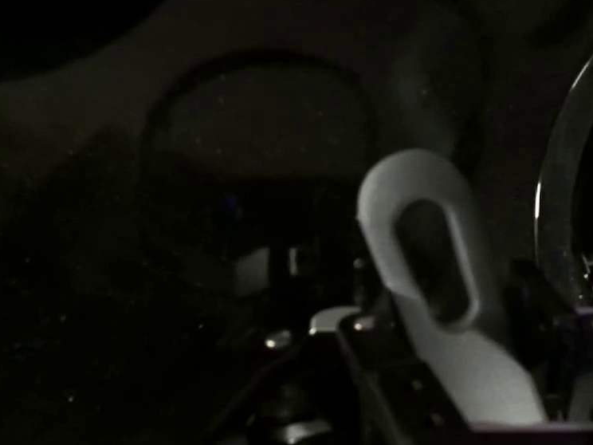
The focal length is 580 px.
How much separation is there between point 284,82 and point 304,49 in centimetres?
1.6

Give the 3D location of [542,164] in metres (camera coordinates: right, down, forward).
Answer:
(0.106, -0.025, 0.245)

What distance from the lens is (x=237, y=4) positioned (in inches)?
9.46

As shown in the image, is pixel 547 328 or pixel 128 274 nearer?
pixel 547 328

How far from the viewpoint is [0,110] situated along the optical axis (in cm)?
24.0

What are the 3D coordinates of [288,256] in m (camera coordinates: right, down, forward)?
(-0.003, 0.014, 0.245)

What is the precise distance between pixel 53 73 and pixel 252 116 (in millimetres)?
78

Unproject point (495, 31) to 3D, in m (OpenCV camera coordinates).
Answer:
(0.084, -0.080, 0.243)

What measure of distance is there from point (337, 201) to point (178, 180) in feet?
0.215

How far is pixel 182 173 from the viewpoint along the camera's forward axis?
0.242 meters

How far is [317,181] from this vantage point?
0.800 feet

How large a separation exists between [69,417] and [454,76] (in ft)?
0.698

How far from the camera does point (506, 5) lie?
0.243 meters

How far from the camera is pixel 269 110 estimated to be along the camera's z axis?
24.2 cm

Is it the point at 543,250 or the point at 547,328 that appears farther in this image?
the point at 543,250

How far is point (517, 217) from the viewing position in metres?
0.247

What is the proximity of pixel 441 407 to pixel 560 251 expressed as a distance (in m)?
0.179

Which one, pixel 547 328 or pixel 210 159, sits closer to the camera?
pixel 547 328

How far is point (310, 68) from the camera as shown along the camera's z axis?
0.242 meters

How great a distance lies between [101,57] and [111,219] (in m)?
0.064

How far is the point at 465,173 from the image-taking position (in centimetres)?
24.5
